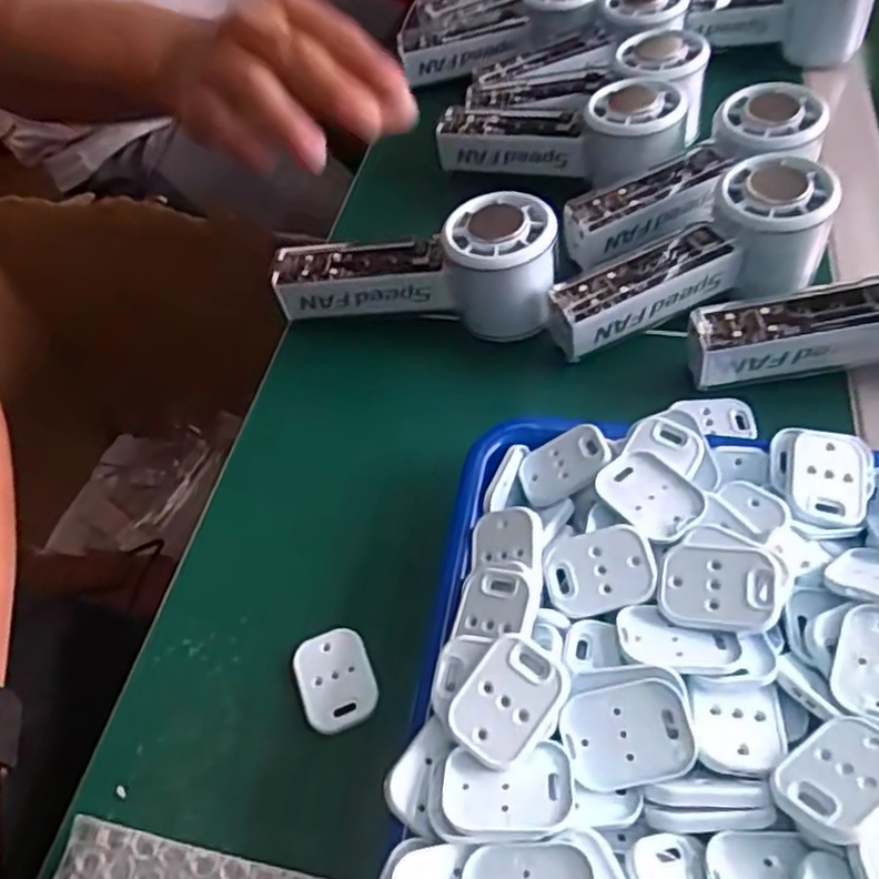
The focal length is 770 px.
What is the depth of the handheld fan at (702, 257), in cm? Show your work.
Endpoints: (550, 295), (839, 204)
Real size: about 15.9 cm
Apparent size = sqrt((839 - 550)^2 + (295 - 204)^2) = 303 px
Distance from the camera = focal length * real size / apparent size = 770 * 15.9 / 303 = 40.4 cm
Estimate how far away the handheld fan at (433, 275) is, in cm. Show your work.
Endpoints: (275, 257), (554, 281)
Real size: about 14.9 cm
Apparent size = sqrt((554 - 275)^2 + (281 - 257)^2) = 280 px
Distance from the camera = focal length * real size / apparent size = 770 * 14.9 / 280 = 41.0 cm
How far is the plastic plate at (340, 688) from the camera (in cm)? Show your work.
Endpoints: (318, 634), (349, 728)
Real size: about 4.0 cm
Apparent size = sqrt((349 - 318)^2 + (728 - 634)^2) = 99 px
Distance from the camera = focal length * real size / apparent size = 770 * 4.0 / 99 = 31.1 cm
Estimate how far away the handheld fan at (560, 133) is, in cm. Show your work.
Endpoints: (437, 156), (686, 117)
Real size: about 15.8 cm
Apparent size = sqrt((686 - 437)^2 + (156 - 117)^2) = 252 px
Distance from the camera = focal length * real size / apparent size = 770 * 15.8 / 252 = 48.3 cm
